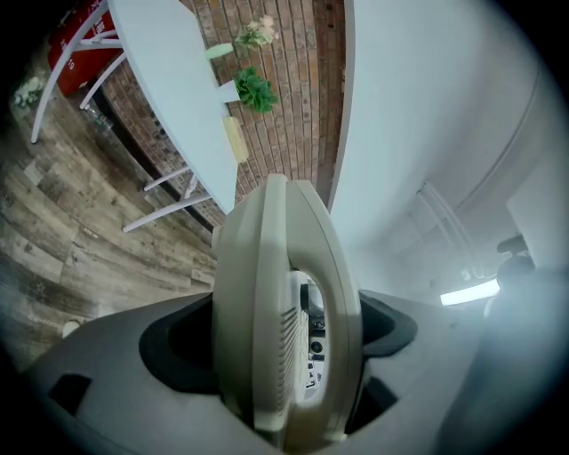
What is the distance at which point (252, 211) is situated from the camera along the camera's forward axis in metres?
0.082

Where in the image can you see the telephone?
[285, 311]

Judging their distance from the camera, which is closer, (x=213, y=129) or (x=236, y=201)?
(x=213, y=129)

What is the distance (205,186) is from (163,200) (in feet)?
3.098

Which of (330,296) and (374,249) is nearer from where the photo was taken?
(330,296)

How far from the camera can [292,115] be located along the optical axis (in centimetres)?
67.7

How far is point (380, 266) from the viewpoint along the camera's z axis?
106.49 inches

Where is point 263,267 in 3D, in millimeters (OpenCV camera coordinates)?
(-11, 20, 66)

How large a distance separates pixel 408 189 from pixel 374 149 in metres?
1.047

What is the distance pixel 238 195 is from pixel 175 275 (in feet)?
2.804

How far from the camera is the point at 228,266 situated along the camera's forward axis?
0.235ft

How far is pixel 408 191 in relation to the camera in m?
1.361

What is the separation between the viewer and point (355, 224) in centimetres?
184.3

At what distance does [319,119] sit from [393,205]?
5.341ft

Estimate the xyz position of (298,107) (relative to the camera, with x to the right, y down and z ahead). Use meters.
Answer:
(0.077, -0.723, 0.643)

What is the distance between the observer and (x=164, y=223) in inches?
33.35

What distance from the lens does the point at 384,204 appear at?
1532 mm

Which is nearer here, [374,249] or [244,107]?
[244,107]
